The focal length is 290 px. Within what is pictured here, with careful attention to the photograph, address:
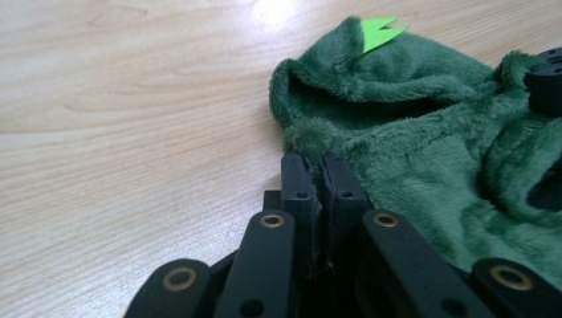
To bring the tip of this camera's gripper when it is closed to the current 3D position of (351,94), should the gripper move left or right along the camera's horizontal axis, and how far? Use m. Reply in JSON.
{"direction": "right", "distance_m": 0.022}

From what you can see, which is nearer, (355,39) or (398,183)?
(398,183)

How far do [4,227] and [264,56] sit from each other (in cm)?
14.0

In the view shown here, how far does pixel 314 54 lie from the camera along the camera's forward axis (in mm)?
144

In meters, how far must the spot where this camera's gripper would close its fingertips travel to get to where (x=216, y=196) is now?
0.041

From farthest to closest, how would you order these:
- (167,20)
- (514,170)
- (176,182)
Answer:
(167,20)
(176,182)
(514,170)

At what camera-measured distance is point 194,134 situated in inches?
5.41

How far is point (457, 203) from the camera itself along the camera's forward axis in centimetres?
9.8

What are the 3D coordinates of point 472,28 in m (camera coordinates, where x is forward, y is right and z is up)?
(0.206, 0.138, 0.095)

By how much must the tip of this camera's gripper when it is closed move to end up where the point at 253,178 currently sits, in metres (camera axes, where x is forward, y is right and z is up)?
(0.018, -0.022, -0.001)

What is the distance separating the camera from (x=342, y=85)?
127 millimetres

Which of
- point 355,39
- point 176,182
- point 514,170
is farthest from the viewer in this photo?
point 355,39

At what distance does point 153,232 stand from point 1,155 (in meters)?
0.073

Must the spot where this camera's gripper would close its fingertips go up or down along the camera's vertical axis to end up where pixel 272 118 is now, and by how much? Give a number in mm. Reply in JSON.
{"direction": "up", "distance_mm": 28}

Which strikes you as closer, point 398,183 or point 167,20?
point 398,183

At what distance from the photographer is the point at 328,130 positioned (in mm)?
105

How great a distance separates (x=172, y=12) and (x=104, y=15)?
0.124ft

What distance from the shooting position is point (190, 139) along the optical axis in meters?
0.136

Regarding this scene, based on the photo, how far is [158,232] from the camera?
0.380 feet

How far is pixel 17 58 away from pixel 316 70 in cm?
14.8

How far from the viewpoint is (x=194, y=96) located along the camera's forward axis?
14.7 centimetres

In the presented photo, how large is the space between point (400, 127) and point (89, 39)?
0.165 m

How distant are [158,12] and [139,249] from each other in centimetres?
13.7

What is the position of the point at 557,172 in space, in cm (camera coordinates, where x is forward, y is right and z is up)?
(9.5, 9.2, -0.5)

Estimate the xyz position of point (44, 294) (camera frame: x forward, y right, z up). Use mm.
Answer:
(101, -84, -48)

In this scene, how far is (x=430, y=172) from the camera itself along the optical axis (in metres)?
0.106
